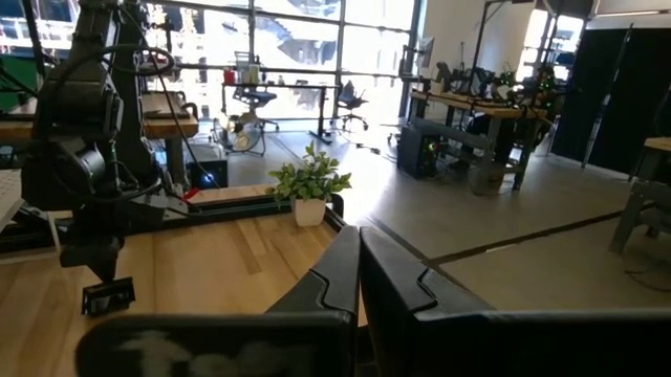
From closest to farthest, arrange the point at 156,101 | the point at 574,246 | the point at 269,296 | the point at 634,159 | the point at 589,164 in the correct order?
the point at 269,296
the point at 156,101
the point at 574,246
the point at 634,159
the point at 589,164

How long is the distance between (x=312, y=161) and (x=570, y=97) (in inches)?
195.96

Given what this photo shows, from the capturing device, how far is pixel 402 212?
114.70 inches

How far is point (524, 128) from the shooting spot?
3317mm

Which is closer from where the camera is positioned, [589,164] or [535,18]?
[535,18]

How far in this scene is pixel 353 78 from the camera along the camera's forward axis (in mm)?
5082

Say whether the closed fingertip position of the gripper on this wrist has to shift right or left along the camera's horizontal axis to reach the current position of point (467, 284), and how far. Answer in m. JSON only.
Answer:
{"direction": "right", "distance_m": 0.786}

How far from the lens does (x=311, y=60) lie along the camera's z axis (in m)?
4.825

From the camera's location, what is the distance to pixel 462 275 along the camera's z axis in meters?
2.105

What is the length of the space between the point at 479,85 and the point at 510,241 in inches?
68.65

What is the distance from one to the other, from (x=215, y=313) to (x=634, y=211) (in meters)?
2.993

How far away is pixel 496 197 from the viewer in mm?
3371

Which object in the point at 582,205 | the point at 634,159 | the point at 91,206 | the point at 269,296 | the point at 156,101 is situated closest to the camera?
the point at 91,206

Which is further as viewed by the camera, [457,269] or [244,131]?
[244,131]

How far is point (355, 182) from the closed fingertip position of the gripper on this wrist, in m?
3.381

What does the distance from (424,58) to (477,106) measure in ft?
4.716

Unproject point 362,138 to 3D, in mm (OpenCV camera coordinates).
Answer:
(416, -690, 4999)

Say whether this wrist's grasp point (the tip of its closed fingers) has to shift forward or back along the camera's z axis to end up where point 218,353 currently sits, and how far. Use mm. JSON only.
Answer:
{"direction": "back", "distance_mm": 75}

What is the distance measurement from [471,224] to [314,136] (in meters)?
2.844

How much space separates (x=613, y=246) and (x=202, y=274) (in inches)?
120.56

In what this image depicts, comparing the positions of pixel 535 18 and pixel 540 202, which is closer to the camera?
pixel 540 202

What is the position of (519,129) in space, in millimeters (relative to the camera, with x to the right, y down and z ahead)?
(1815, -553, 3311)

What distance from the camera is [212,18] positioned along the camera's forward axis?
13.821 ft

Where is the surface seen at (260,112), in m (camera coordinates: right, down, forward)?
(-1.034, -1.036, 4.814)

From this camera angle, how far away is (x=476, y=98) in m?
3.394

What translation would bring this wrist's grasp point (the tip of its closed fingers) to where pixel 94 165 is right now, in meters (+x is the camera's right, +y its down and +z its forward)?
(-0.295, -0.042, 0.292)

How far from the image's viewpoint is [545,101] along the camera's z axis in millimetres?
3432
